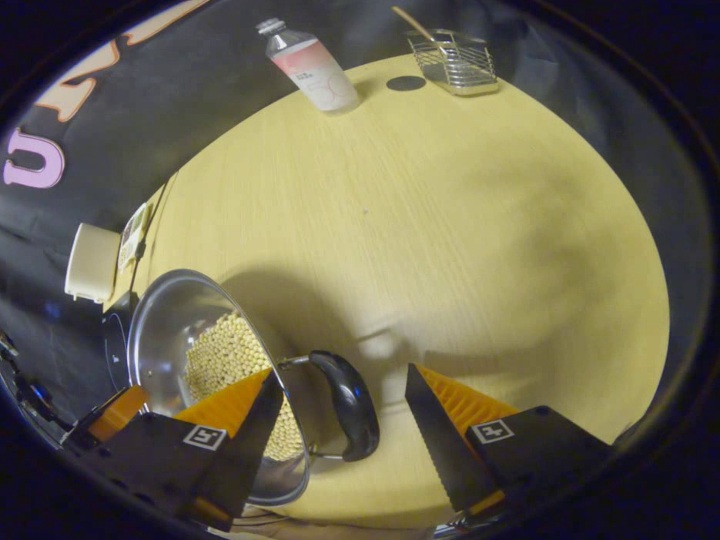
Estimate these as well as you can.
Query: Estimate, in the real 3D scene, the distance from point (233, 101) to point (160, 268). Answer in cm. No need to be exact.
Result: About 37 cm
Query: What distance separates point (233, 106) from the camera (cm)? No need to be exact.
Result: About 31 cm
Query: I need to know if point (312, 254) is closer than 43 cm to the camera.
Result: Yes
